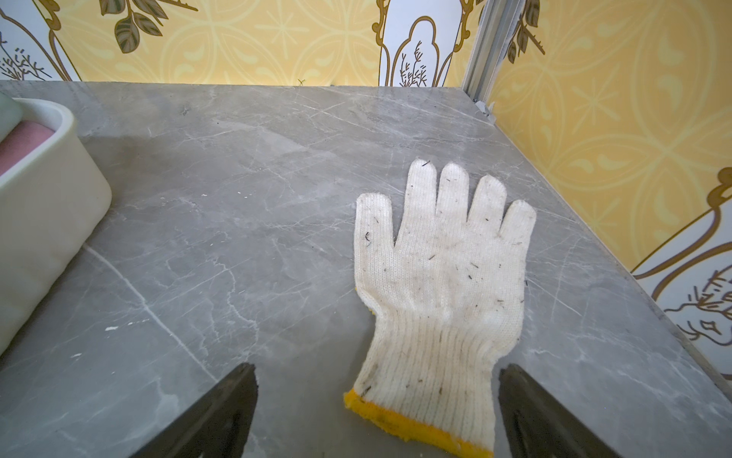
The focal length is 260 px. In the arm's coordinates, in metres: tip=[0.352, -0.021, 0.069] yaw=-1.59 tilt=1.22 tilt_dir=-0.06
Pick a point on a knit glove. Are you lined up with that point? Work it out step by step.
Knit glove: pixel (442, 278)
Spot straight below the gripper: (365, 406)
Error right in the image ≈ 0.056 m
Error up in the image ≈ 0.077 m
Image right, in the arm's axes = (cos(yaw), sin(yaw)) = (cos(-1.59), sin(-1.59)) = (-0.019, -1.000)
Image up, in the arm's axes = (-sin(yaw), cos(yaw)) = (1.000, -0.019)
Move = error right · image right + error up · image up = 0.056 · (-0.019, -1.000) + 0.077 · (1.000, -0.019) = (0.076, -0.057) m
New position = tip + move = (0.352, -0.021) + (0.076, -0.057) = (0.428, -0.078) m
Length of the move = √(0.076² + (-0.057)²) = 0.095 m
Lined up (within 0.02 m)? 0.095 ≥ 0.02, so no
